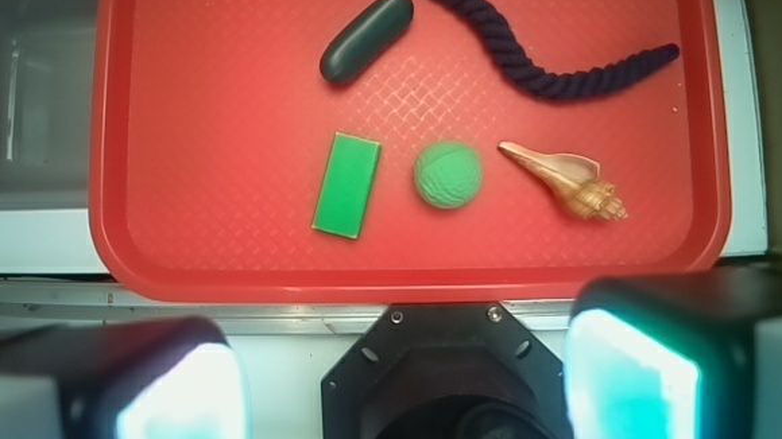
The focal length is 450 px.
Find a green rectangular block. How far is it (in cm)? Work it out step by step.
Location: (347, 185)
Opposite edges: (334, 235), (358, 138)
Span in pixels = √((358 − 334)² + (235 − 138)²) = 100 px
Actual span ≈ 6.2 cm
Depth = focal length × actual span / span in pixels = 450 × 6.2 / 100 = 27.9 cm
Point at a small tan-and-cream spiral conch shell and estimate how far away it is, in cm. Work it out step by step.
Location: (566, 182)
Opposite edges: (552, 192), (583, 158)
Span in pixels = √((583 − 552)² + (192 − 158)²) = 46 px
Actual span ≈ 2.9 cm
Depth = focal length × actual span / span in pixels = 450 × 2.9 / 46 = 28.4 cm
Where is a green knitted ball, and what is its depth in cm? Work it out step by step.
Location: (446, 175)
Opposite edges: (414, 175), (482, 175)
Span in pixels = 482 − 414 = 68 px
Actual span ≈ 3.9 cm
Depth = focal length × actual span / span in pixels = 450 × 3.9 / 68 = 25.8 cm
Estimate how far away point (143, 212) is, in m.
0.289
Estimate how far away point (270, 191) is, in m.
0.290
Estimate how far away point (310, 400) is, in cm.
28.8
